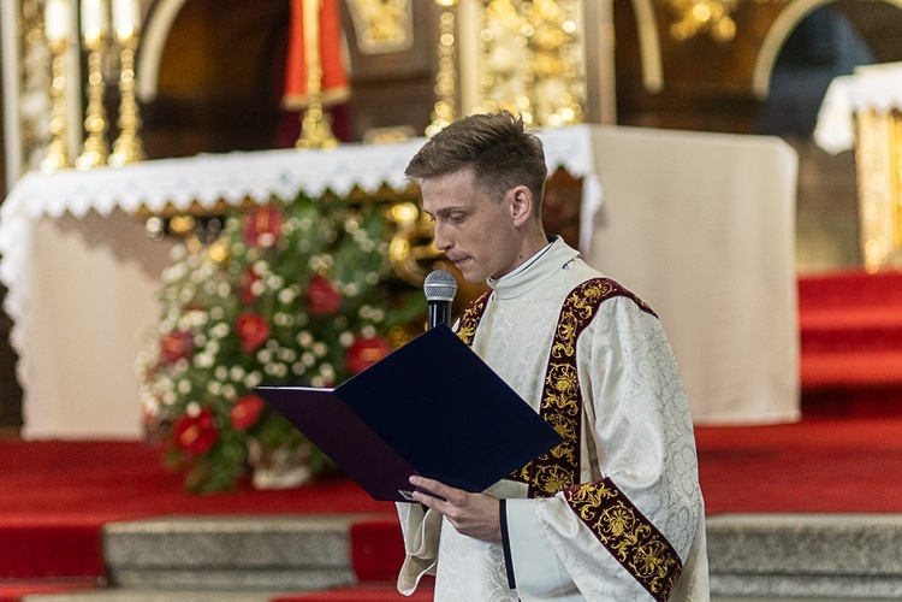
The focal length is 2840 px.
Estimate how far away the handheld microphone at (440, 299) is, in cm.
398.6
